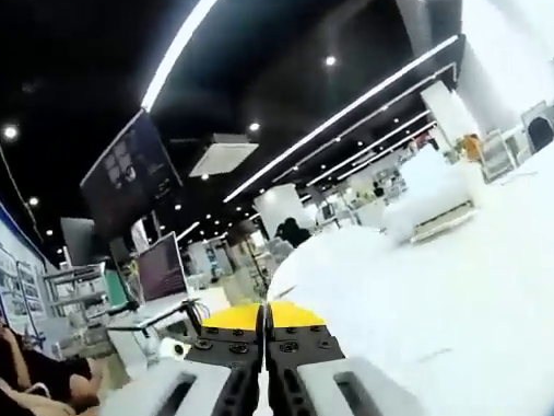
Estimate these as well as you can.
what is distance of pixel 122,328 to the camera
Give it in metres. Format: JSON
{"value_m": 0.54}
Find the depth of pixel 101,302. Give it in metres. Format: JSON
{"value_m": 3.37}
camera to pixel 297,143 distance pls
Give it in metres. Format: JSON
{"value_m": 4.65}
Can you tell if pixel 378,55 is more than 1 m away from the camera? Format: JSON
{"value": true}
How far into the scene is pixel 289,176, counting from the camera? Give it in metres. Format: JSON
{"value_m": 5.73}
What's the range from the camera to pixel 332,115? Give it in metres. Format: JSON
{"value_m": 4.11}
